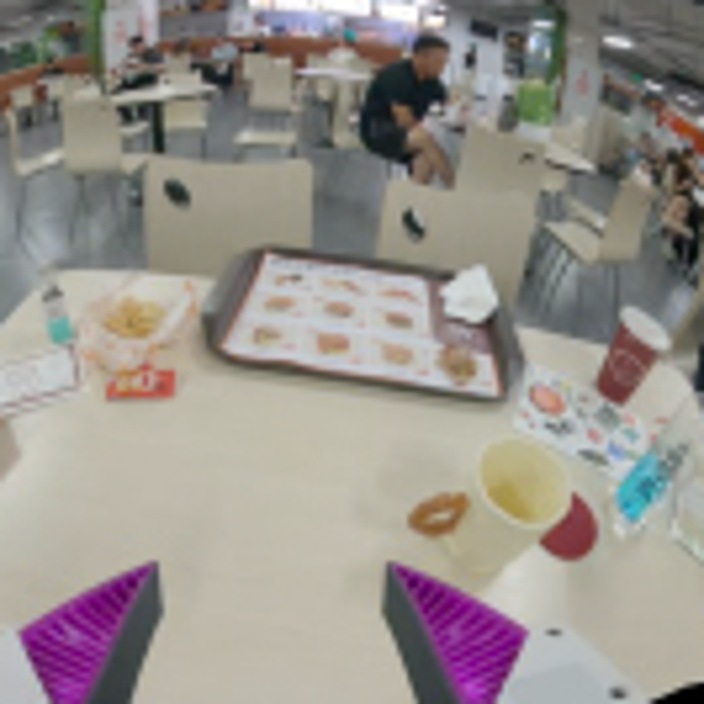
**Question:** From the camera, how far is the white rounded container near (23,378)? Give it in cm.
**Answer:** 48.3 cm

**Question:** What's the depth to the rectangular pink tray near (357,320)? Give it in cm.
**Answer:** 65.0 cm

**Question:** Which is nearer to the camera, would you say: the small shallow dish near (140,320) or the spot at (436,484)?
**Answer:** The spot at (436,484)

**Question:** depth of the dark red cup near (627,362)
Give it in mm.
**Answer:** 573 mm

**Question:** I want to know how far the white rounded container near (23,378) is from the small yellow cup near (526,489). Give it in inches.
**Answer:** 23.6 in

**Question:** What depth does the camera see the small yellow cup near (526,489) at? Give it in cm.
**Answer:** 40.6 cm

